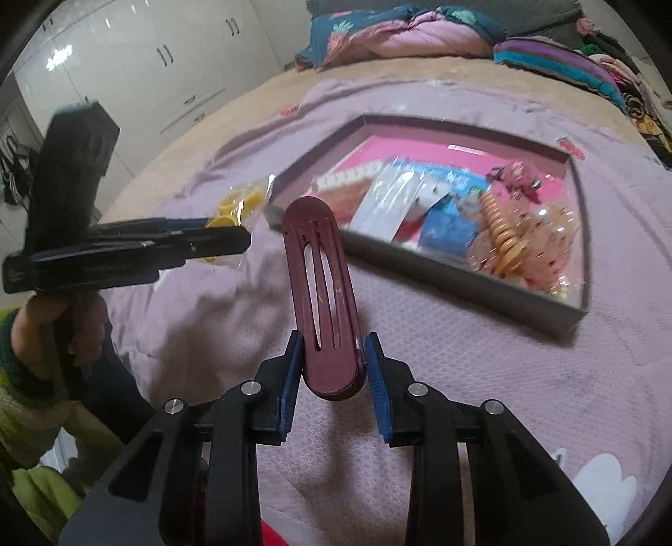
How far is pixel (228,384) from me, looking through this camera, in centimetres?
17.9 cm
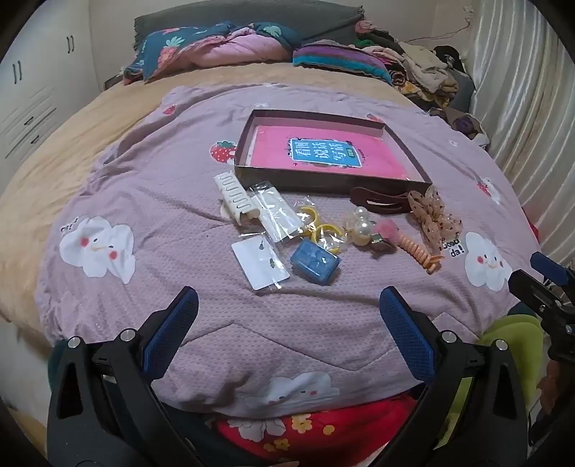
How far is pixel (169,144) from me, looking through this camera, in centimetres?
36.5 cm
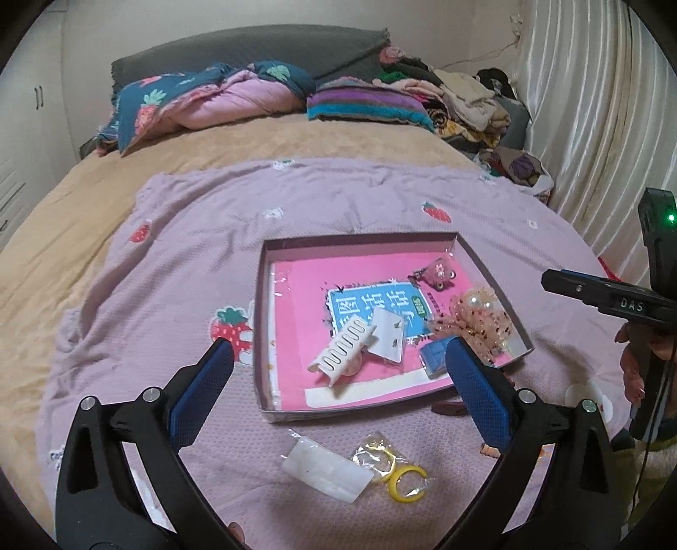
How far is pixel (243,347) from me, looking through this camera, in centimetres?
26.2 cm
